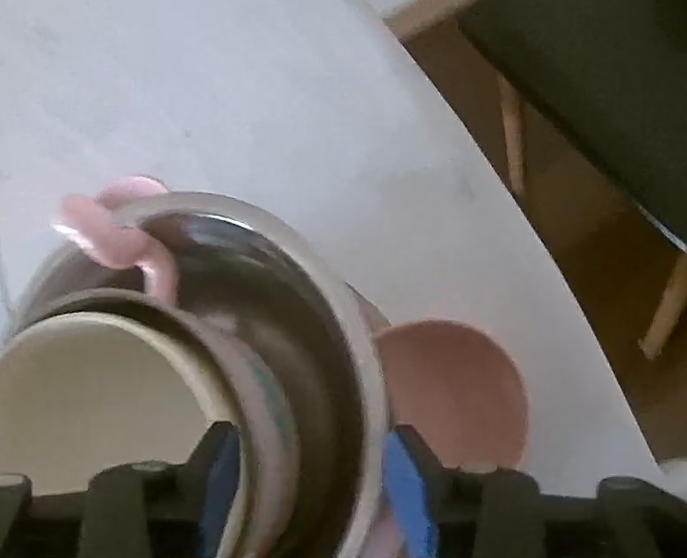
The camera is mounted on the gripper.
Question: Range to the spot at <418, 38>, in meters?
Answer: 1.371 meters

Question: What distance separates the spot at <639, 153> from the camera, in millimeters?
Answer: 628 millimeters

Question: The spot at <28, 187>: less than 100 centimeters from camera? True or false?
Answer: true

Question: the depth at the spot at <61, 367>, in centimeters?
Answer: 21.1 centimeters

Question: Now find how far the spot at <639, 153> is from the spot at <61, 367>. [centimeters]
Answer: 60.0 centimeters

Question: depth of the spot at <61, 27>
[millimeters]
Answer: 509 millimeters

